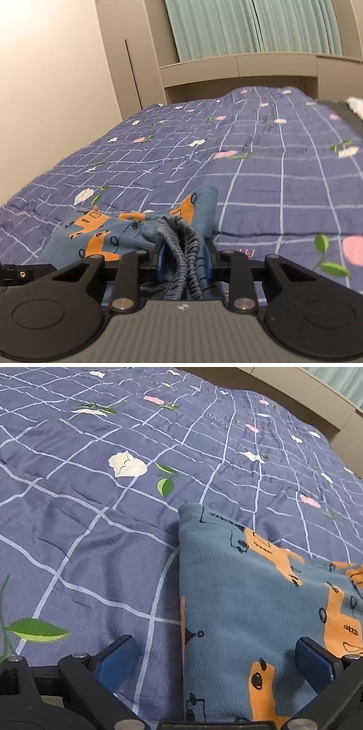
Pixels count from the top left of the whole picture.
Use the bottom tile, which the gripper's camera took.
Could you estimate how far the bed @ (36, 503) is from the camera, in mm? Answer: Around 207 mm
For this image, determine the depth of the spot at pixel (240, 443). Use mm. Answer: Around 558 mm
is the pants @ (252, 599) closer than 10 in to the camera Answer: Yep
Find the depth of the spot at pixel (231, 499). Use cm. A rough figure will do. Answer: Around 34 cm
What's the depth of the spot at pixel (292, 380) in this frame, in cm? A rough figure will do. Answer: Around 148 cm
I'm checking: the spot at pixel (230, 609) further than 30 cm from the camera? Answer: Nope
